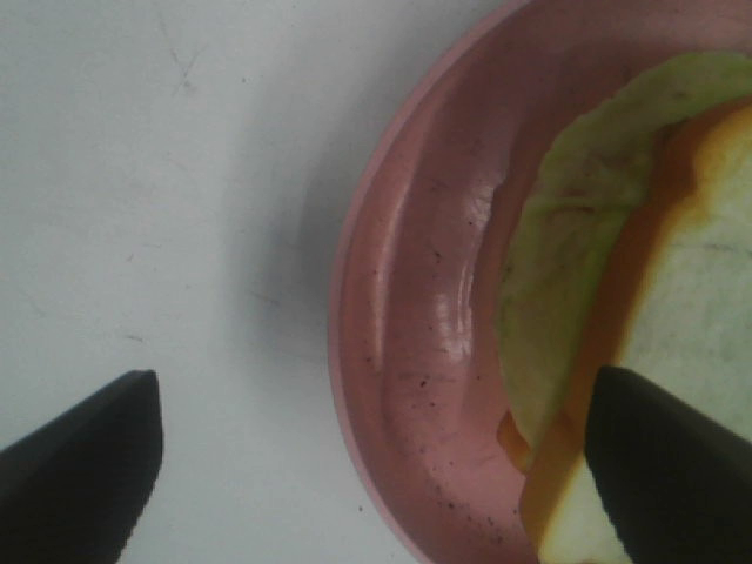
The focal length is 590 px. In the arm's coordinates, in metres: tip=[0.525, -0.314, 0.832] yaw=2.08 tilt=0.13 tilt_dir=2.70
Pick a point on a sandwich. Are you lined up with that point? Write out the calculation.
Sandwich: pixel (706, 295)
Spot straight below the gripper: (349, 298)
Error right in the image ≈ 0.084 m
Error up in the image ≈ 0.016 m
Image right, in the arm's axes = (cos(yaw), sin(yaw)) = (cos(2.08), sin(2.08)) = (-0.487, 0.873)
Image up, in the arm's axes = (-sin(yaw), cos(yaw)) = (-0.873, -0.487)
Move = error right * image right + error up * image up = 0.084 * (-0.487, 0.873) + 0.016 * (-0.873, -0.487) = (-0.055, 0.066) m
New position = tip + move = (0.525, -0.314) + (-0.055, 0.066) = (0.470, -0.248) m
Distance to move = sqrt((-0.055)^2 + 0.066^2) = 0.086 m
Lined up (within 0.02 m)? 0.086 >= 0.02, so no
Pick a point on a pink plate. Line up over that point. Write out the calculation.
Pink plate: pixel (413, 351)
Spot straight below the gripper: (349, 298)
Error right in the image ≈ 0.021 m
Error up in the image ≈ -0.020 m
Image right, in the arm's axes = (cos(yaw), sin(yaw)) = (cos(2.08), sin(2.08)) = (-0.487, 0.873)
Image up, in the arm's axes = (-sin(yaw), cos(yaw)) = (-0.873, -0.487)
Move = error right * image right + error up * image up = 0.021 * (-0.487, 0.873) + (-0.020) * (-0.873, -0.487) = (0.007, 0.028) m
New position = tip + move = (0.525, -0.314) + (0.007, 0.028) = (0.532, -0.286) m
Distance to move = sqrt(0.007^2 + 0.028^2) = 0.029 m
Lined up already (within 0.02 m)? 0.029 >= 0.02, so no
